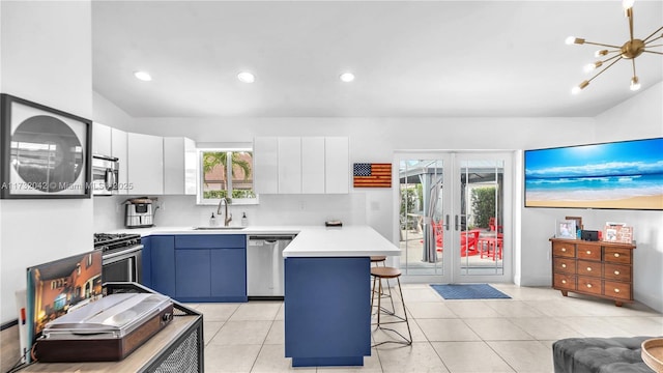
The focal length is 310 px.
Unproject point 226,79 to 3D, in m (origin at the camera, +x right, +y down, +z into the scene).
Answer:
(-1.19, -1.21, 3.55)

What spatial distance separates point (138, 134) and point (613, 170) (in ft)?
19.7

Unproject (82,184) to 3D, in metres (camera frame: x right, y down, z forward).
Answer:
(-1.15, -0.01, 1.44)

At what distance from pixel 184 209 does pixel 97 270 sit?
3357 millimetres

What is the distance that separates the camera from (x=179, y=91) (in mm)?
3812

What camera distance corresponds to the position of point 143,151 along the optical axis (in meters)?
3.97

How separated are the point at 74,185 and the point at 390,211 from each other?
3.76 meters

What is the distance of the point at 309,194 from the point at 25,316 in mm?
3540

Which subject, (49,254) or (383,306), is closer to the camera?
(49,254)

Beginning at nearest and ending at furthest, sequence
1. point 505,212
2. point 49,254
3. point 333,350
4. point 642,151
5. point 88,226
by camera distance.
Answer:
point 49,254 < point 88,226 < point 333,350 < point 642,151 < point 505,212

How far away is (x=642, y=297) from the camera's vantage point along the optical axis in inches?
151

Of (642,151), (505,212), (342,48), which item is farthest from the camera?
(505,212)

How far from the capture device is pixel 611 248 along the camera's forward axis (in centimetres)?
376

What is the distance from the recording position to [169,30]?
2.76 metres

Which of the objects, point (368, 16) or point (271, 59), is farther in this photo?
point (271, 59)

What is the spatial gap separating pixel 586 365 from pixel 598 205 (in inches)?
118

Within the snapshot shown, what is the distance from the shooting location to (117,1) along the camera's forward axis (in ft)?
8.09

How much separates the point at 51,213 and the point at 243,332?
2.28 metres

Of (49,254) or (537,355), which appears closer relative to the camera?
(49,254)

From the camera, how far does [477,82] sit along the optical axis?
11.9 ft

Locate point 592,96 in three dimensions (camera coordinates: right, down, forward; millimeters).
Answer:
(3290, -1131, 3961)

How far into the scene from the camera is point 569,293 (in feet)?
13.8

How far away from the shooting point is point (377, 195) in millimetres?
4582
